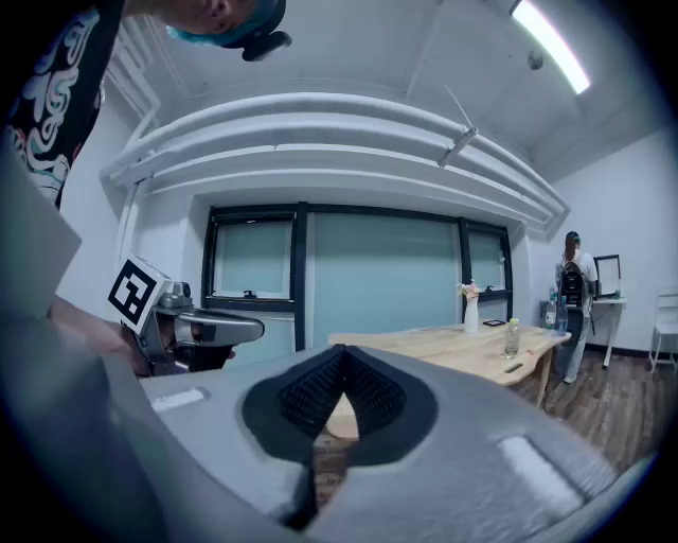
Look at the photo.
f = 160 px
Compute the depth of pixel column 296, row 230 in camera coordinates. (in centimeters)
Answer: About 137.1 cm from the camera.
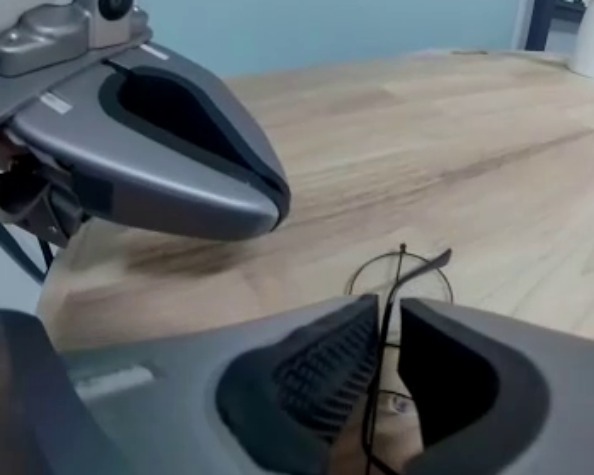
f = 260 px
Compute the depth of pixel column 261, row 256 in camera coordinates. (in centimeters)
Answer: About 17.3 cm from the camera.
